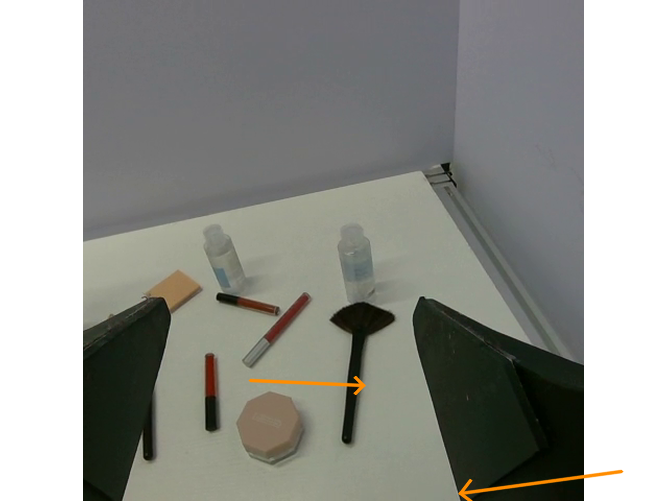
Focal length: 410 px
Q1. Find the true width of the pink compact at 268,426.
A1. The estimated width of the pink compact at 268,426 is 0.065 m.

